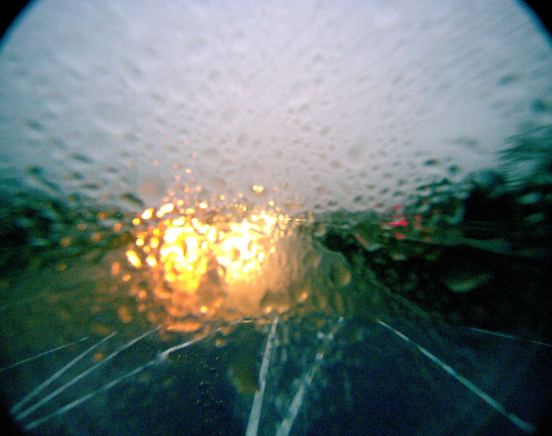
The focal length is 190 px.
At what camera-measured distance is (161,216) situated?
77.8 meters

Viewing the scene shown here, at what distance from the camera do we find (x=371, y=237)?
868 centimetres

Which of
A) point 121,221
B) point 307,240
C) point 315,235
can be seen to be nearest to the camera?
point 307,240

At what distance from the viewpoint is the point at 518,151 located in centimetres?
2503

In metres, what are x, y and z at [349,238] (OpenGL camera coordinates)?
(3.44, -0.88, -9.24)

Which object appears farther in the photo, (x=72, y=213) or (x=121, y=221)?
(x=121, y=221)

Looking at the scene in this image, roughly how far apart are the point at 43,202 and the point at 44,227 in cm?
646

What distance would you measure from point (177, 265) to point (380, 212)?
187 ft

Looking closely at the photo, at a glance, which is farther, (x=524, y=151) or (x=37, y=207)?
(x=37, y=207)

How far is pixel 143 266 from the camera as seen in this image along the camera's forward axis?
7.37m

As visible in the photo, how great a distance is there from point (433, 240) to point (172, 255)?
33.5ft

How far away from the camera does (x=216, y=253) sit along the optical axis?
9.45m

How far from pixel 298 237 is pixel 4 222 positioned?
2532 centimetres

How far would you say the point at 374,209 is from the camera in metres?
54.6

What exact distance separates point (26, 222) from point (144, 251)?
2298 centimetres

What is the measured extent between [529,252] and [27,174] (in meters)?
54.8

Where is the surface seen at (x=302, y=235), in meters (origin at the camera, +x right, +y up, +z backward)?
(2.25, -1.35, -16.99)

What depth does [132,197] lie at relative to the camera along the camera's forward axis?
55.4ft

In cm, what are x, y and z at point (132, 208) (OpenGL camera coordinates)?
(-1260, 97, -1687)

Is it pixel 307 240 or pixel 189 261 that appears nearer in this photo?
pixel 189 261

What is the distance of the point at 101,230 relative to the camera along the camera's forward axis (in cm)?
3646

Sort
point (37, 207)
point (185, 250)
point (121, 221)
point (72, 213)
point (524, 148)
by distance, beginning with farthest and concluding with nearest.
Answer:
point (121, 221) > point (72, 213) > point (37, 207) > point (524, 148) > point (185, 250)

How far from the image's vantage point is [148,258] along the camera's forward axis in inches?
353
